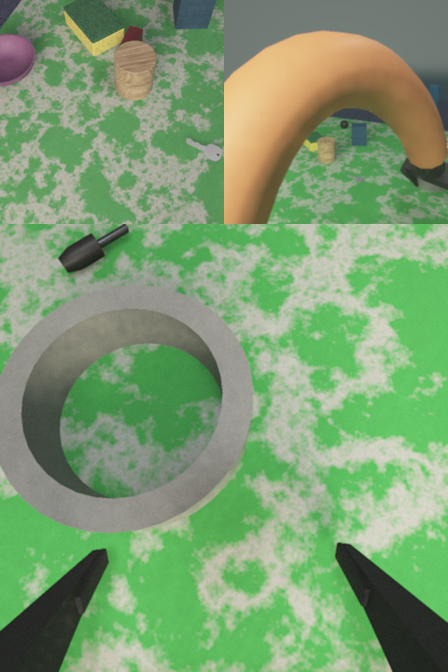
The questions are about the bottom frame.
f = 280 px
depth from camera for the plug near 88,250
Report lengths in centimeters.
14.2 cm.
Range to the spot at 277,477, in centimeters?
12.1 cm.
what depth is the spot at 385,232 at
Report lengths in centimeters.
14.8 cm.
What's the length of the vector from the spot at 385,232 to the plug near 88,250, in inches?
6.0 in.
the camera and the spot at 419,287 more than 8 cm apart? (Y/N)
Y.
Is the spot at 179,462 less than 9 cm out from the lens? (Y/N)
N.
